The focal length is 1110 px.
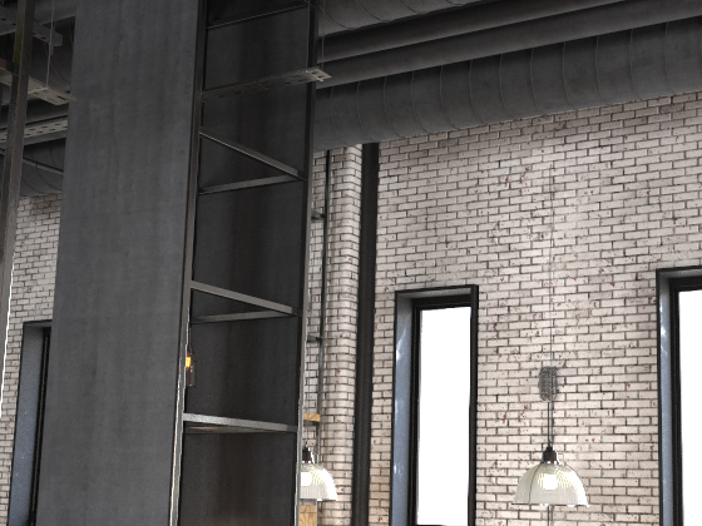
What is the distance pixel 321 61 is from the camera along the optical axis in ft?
26.0

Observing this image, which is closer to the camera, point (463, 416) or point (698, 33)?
point (698, 33)

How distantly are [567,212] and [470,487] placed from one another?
2.46 m

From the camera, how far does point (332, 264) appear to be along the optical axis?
10.2 m

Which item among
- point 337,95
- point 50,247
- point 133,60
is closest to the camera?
point 133,60

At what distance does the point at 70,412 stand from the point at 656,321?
500 cm

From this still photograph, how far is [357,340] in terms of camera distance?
10.1 m

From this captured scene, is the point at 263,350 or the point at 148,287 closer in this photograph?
the point at 148,287

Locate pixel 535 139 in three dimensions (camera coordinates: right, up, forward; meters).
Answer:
(1.61, 1.07, 9.61)

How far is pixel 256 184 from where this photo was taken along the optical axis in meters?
6.35

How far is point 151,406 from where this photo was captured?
5.19 metres

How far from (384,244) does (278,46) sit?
3960 mm

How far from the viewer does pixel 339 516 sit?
31.6ft

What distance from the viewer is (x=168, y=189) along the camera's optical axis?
539cm

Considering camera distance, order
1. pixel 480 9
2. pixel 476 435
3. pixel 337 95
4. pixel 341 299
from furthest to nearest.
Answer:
pixel 341 299
pixel 476 435
pixel 337 95
pixel 480 9

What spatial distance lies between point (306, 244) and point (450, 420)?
4.22 meters

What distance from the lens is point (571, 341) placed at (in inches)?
357

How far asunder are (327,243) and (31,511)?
495 cm

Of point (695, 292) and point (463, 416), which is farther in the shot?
point (463, 416)

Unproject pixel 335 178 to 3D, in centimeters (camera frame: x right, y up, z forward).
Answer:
(-14, 78, 1034)

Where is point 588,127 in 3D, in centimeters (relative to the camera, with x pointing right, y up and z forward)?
(201, 115, 936)

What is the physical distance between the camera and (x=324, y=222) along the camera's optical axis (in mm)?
10100

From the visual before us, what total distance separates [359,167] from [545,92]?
2860mm
